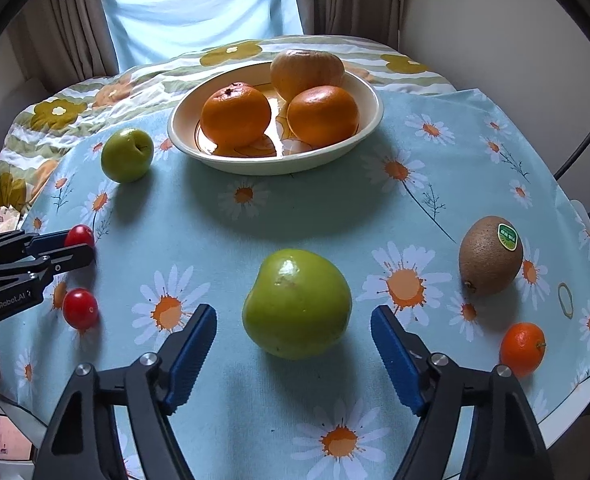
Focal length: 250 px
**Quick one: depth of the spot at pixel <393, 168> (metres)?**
The depth is 0.195 metres.

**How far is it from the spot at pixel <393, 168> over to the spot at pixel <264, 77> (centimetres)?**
Straight line: 19.5 centimetres.

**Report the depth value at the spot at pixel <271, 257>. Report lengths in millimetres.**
112 millimetres from the camera.

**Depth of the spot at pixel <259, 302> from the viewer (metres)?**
Estimated at 0.100 metres.

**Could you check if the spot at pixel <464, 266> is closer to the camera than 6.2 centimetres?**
nope

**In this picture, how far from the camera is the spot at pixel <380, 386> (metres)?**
It's 0.116 metres away.

